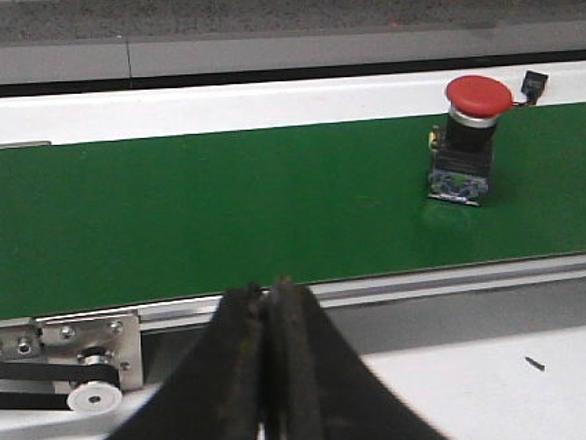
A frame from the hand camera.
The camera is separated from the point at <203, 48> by 25.1 in.
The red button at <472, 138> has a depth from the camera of 16.6 in.
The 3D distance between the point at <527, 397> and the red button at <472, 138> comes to 6.3 in.
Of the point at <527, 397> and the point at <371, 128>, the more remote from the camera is the point at <371, 128>.
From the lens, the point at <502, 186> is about 17.9 in away.
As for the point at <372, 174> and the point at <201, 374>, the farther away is the point at <372, 174>.
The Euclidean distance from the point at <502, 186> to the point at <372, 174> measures 3.3 in.
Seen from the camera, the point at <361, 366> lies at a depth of 3.4 in.
